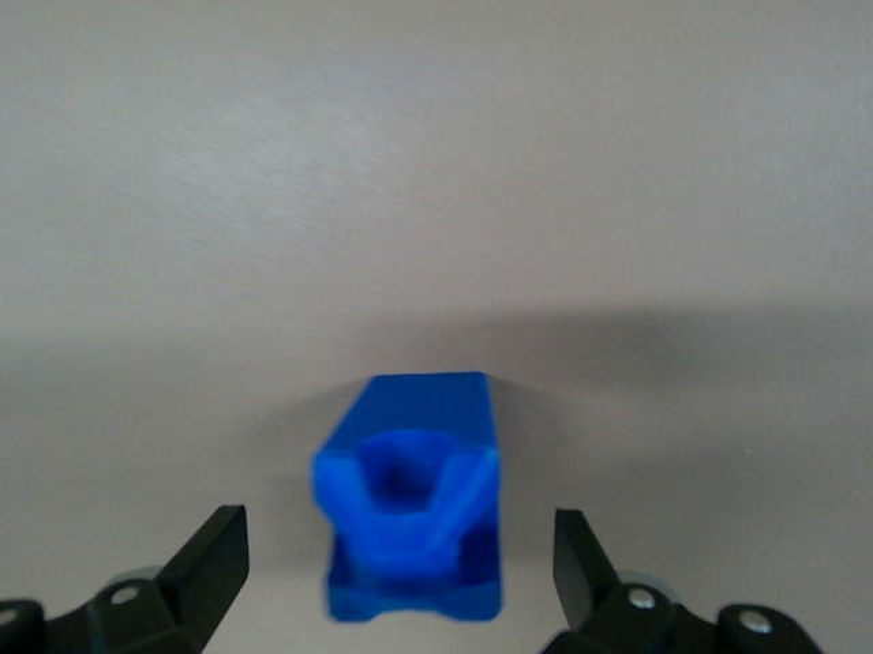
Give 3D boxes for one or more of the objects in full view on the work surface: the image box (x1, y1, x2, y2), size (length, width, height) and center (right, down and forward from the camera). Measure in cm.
blue plastic block: [312, 372, 502, 621]; [4.5, 4.4, 8.8]; [-0.5, 4.5, 16.6] cm

